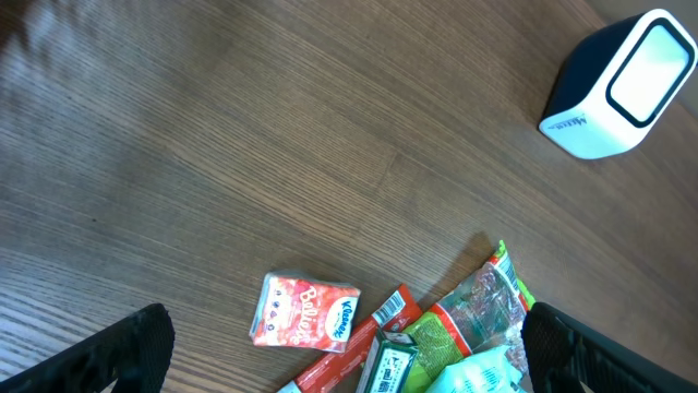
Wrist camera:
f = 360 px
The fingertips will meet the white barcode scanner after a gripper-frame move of 26 cm right, 4 cm up and 27 cm forward.
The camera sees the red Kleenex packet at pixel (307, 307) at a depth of 26 cm.
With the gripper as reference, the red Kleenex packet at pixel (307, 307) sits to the left.
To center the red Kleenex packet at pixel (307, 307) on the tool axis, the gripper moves 3 cm left and 12 cm down.
